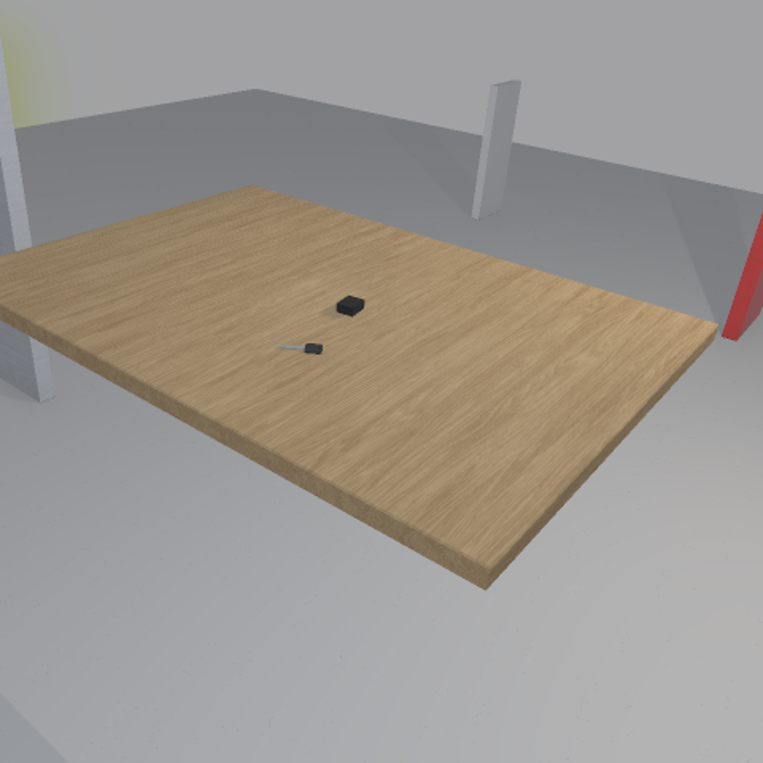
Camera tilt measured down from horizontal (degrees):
30°
